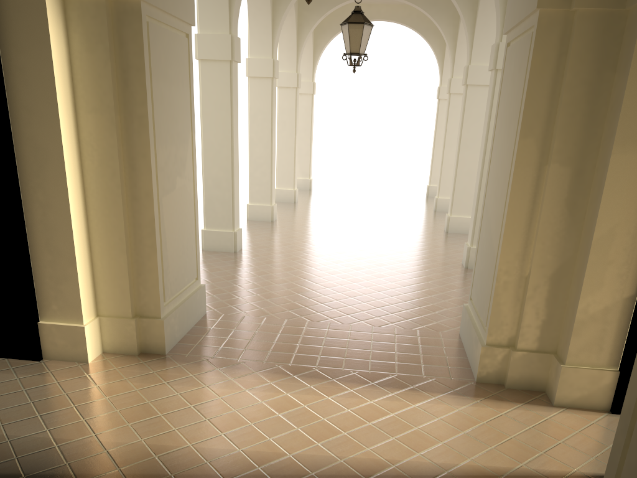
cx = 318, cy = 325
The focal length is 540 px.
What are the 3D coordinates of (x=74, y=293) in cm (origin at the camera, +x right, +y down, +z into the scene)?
(-257, -34, 575)

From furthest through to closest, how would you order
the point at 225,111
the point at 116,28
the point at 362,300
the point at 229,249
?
the point at 229,249 > the point at 225,111 > the point at 362,300 > the point at 116,28

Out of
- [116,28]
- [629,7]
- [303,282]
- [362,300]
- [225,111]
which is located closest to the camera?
[629,7]

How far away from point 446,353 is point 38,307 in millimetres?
4672

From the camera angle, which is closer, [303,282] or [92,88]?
[92,88]

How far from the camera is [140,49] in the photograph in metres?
5.22

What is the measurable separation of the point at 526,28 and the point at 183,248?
14.3ft

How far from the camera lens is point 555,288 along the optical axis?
5.43m

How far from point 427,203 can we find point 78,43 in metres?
15.9

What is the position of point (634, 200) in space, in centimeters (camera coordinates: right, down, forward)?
(277, -111, 479)

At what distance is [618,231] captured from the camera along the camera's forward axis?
489 centimetres

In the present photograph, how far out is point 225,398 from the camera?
5.36 meters

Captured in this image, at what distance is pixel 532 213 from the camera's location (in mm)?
5308

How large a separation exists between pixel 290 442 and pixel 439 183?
48.3ft

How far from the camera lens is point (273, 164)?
566 inches

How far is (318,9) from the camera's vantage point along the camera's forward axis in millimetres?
16331

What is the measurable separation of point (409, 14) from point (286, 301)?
1592cm

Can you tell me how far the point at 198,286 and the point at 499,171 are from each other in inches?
159

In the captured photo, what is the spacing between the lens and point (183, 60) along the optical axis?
6.21 metres

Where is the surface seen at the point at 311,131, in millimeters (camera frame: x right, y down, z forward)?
(-278, -7577, 21184)

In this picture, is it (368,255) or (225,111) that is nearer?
(225,111)

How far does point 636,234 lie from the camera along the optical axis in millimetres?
4883
